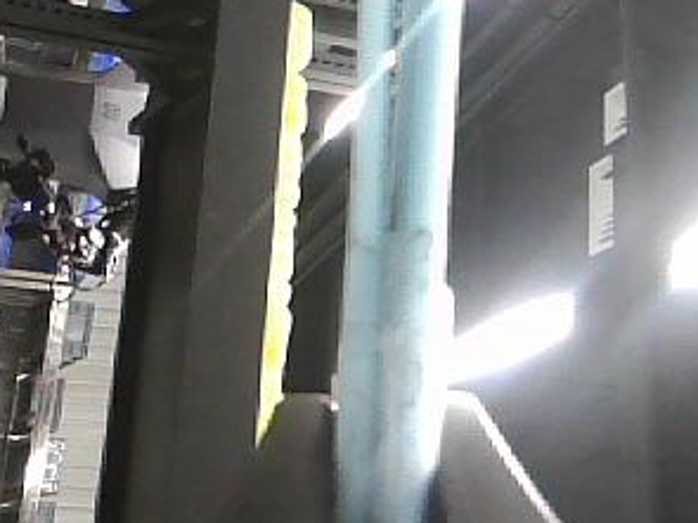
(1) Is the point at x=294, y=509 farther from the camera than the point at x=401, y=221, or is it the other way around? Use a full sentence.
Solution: Depth comparison of the point at x=294, y=509 and the point at x=401, y=221: the farther is the point at x=401, y=221.
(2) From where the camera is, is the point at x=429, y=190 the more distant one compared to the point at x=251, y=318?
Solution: nope
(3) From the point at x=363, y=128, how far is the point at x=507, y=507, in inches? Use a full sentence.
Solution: Measured point to point, the point at x=363, y=128 and the point at x=507, y=507 are 1.4 in apart.
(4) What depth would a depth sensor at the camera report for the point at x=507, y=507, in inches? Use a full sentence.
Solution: The distance between the camera and the point at x=507, y=507 comes out to 3.7 in.
